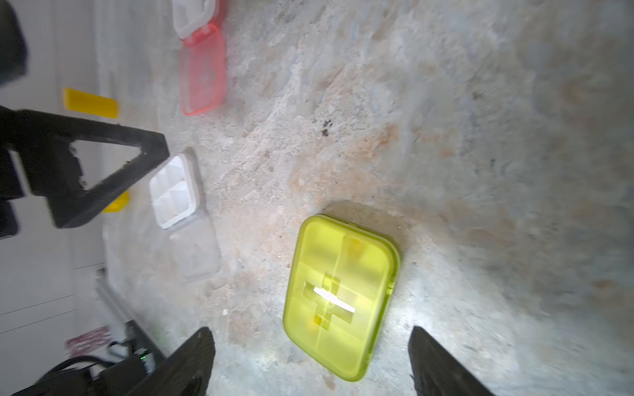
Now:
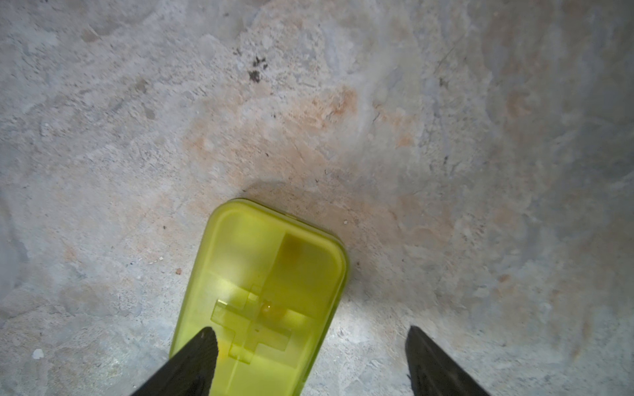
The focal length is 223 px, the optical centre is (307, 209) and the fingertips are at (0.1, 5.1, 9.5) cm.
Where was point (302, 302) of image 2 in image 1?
[363, 289]
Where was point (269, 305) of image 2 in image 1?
[341, 289]
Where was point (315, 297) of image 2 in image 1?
[373, 286]
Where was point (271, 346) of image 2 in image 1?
[340, 317]
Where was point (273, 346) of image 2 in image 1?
[342, 318]
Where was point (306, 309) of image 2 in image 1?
[367, 294]
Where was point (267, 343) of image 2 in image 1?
[338, 315]
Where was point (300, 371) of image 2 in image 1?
[366, 343]
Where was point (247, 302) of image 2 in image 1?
[326, 286]
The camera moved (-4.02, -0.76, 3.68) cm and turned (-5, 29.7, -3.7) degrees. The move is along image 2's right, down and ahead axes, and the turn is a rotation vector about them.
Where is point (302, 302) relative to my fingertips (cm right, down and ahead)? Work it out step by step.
In image 1: (363, 289)
Lens distortion: small
With the camera's turn undone = (363, 289) rotated by (5, -29.7, 3.7) degrees = (240, 268)
Shift in x = 240 - 302 = -62 px
Pixels from centre = 240 - 307 = -67 px
Depth = (focal length × move right - pixels from centre × move ahead) / shift = (223 × (-4.02) - (-67) × 3.68) / (-62) = (-896.46 - (-246.56)) / (-62) = -649.9 / (-62) = 10.5 cm
Right of the camera ≈ -0.2 cm
Down from the camera ≈ 4.1 cm
Offset = (right, down, depth) - fingertips = (-0.2, 4.1, 10.5) - (0.1, 5.1, 9.5) = (-0.3, -1.0, 1.0) cm
If I closed now, would that point be between the fingertips? maybe
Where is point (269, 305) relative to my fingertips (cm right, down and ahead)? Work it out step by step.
In image 1: (341, 289)
Lens distortion: small
With the camera's turn undone = (341, 289) rotated by (5, -29.7, 3.7) degrees = (217, 270)
Shift in x = 217 - 269 = -52 px
Pixels from centre = 217 - 307 = -90 px
Depth = (focal length × move right - pixels from centre × move ahead) / shift = (223 × (-4.02) - (-90) × 3.68) / (-52) = (-896.46 - (-331.2)) / (-52) = -565.26 / (-52) = 10.9 cm
Right of the camera ≈ -1.8 cm
Down from the camera ≈ 4.3 cm
Offset = (right, down, depth) - fingertips = (-1.8, 4.3, 10.9) - (0.1, 5.1, 9.5) = (-1.9, -0.8, 1.4) cm
If I closed now, would that point be between the fingertips? no
